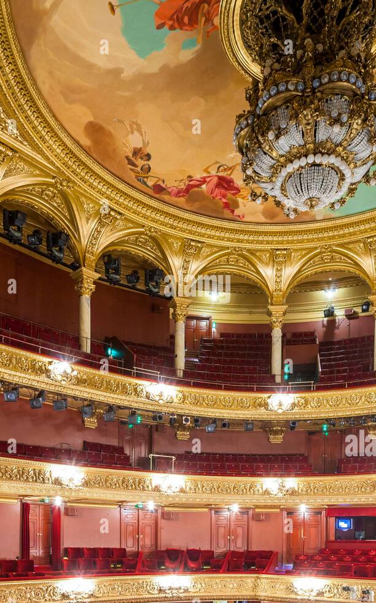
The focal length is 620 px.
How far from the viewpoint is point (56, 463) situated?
1279 cm

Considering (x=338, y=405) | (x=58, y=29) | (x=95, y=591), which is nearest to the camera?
(x=58, y=29)

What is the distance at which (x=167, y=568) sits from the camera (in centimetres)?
1427

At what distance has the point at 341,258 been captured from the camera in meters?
17.1

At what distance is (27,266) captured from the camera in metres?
16.4

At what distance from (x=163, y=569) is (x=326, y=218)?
9.49 m

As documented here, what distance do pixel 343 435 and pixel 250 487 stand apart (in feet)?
12.0

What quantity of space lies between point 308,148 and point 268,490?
30.7ft

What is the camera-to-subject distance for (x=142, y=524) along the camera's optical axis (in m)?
16.7

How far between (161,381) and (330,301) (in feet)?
23.6

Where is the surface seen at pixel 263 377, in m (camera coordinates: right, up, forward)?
(2.12, -2.16, 17.44)

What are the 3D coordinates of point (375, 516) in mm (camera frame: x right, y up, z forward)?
(4965, -5700, 16285)

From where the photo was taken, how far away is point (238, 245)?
55.8ft

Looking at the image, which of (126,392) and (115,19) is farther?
(126,392)

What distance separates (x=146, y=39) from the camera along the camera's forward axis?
10.7m

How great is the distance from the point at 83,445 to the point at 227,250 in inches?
255

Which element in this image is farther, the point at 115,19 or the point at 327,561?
the point at 327,561

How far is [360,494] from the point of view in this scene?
48.4 ft

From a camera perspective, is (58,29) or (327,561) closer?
(58,29)

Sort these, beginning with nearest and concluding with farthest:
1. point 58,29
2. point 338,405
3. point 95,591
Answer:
point 58,29 < point 95,591 < point 338,405

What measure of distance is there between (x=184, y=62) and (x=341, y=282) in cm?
1048

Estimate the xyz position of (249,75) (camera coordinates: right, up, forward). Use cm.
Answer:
(114, 417, 1158)

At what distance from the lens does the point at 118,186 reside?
14497mm
